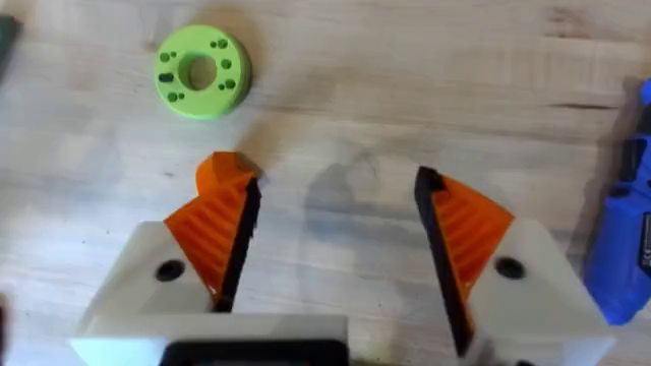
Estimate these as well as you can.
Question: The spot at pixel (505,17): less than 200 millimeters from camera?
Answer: no

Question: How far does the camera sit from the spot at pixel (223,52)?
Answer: 357 millimeters

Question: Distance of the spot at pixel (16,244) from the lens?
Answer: 402 millimeters

